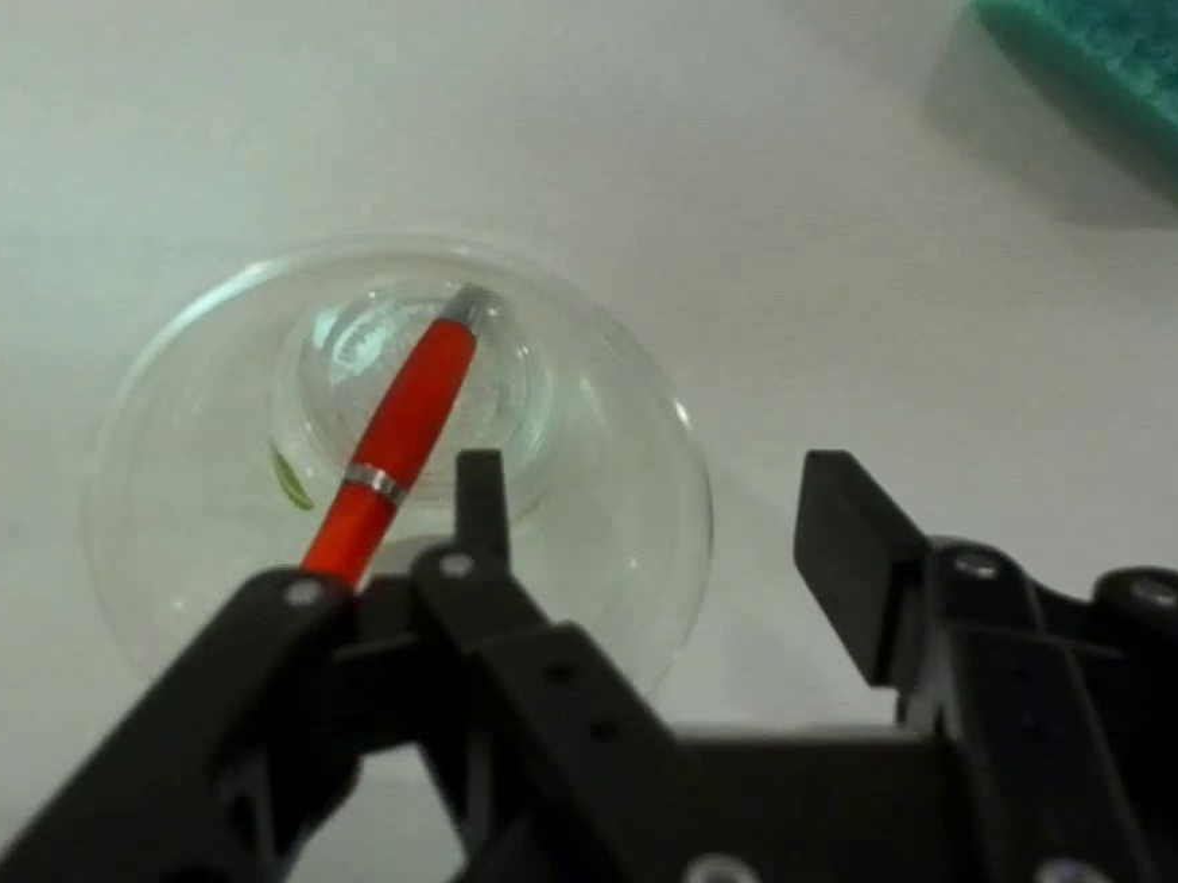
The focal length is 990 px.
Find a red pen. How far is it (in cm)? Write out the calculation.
Position in the image: (410, 419)
Edge pixels: (372, 417), (432, 449)
Size in the image = sqrt((432 - 372)^2 + (449 - 417)^2) = 68 px
Physical size: about 1.3 cm
Depth = focal length * physical size / size in the image = 990 * 1.3 / 68 = 18.9 cm
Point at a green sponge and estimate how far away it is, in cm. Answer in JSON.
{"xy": [1158, 4], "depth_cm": 17.5}
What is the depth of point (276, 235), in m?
0.209
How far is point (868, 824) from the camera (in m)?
0.085
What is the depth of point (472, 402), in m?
0.212
